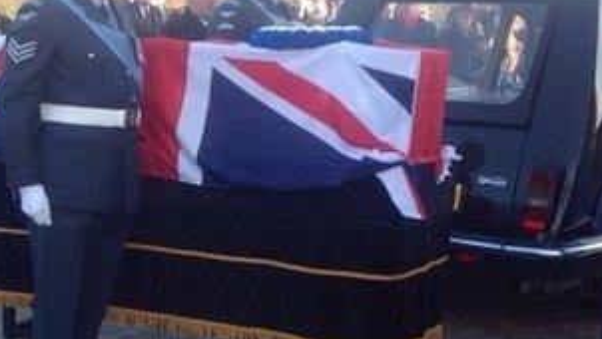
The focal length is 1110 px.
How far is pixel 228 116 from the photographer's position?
4.29 meters

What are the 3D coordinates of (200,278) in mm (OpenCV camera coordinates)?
(-400, 432, 4386)

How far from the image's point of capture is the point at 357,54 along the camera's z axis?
4124 millimetres

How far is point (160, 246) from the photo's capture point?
4.45m

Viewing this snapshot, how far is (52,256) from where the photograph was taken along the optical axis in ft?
13.5

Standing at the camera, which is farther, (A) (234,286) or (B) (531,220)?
(B) (531,220)

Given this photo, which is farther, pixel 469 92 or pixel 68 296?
pixel 469 92

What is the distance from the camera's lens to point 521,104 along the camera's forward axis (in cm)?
563

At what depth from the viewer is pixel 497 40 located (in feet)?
19.5

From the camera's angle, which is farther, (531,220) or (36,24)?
(531,220)

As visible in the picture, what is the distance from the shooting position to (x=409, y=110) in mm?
4068

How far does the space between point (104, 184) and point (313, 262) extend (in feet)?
2.72

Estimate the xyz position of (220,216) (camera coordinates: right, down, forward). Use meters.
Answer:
(-0.32, 0.18, 4.31)

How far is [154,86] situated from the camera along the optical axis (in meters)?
4.43

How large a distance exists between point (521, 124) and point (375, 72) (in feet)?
5.56

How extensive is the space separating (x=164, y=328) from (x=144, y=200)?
1.74 feet

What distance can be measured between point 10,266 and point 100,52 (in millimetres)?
1182

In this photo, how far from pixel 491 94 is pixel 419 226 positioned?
74.1 inches

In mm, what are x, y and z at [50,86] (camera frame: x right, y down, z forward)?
(-926, -306, 4036)

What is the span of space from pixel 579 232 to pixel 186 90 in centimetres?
223

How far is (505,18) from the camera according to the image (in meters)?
5.93
